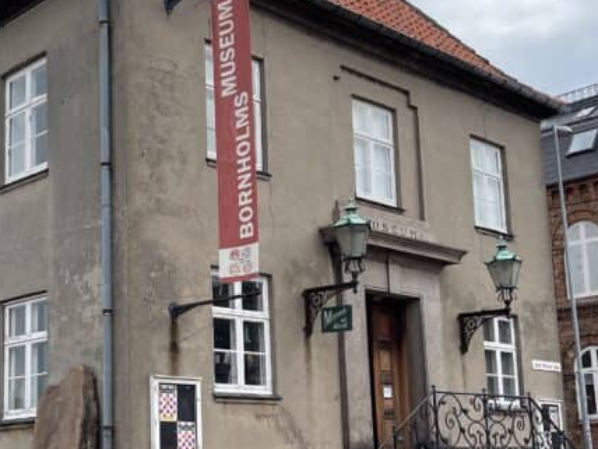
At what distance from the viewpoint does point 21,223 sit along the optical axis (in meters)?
13.9

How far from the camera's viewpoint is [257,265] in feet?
39.4

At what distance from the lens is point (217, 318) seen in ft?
43.6

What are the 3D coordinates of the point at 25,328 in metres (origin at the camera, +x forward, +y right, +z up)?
(13.69, -3.53, -1.34)

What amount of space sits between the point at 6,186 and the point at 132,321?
3.34m

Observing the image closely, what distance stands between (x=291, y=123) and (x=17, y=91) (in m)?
3.80

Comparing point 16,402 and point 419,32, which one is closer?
point 16,402

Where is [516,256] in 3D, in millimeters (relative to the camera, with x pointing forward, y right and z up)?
(17218, 3291, -502)

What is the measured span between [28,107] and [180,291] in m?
3.65

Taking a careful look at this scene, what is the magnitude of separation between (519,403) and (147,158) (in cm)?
819

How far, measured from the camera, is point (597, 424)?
33.9 meters

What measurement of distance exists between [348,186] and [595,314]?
20.9 meters

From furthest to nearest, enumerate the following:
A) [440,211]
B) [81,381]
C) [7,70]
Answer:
1. [440,211]
2. [7,70]
3. [81,381]

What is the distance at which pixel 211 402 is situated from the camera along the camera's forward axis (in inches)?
504

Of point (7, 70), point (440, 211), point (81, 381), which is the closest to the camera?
point (81, 381)

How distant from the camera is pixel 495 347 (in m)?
17.8

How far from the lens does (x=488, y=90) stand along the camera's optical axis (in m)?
19.1

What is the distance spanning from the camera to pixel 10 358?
13819mm

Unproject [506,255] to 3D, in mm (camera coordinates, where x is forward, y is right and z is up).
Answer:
(16220, 2963, -452)

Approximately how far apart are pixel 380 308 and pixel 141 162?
509 centimetres

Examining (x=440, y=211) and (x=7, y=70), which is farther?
(x=440, y=211)

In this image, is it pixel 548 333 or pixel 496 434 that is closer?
pixel 496 434

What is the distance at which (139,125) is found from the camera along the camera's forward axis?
1273 centimetres
